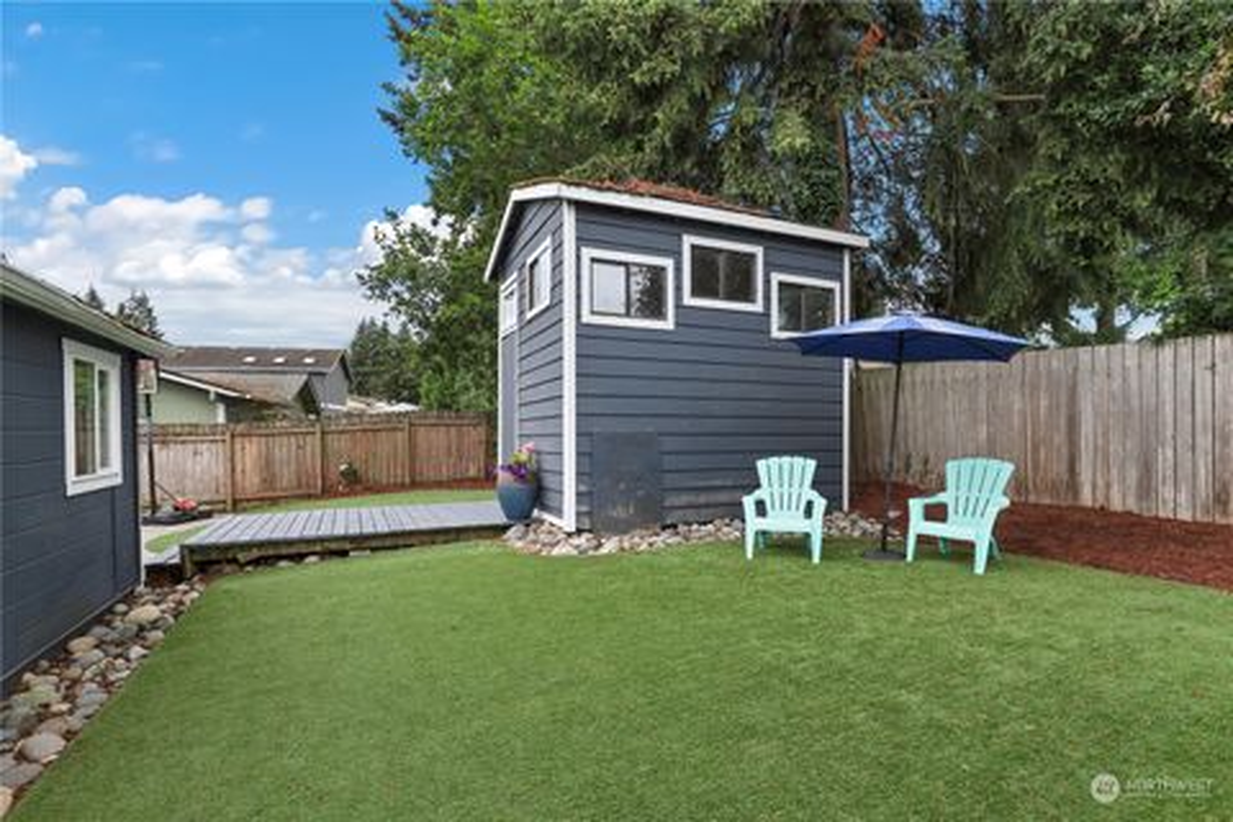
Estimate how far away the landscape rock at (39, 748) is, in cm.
301.6
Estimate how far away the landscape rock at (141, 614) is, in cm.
515.2
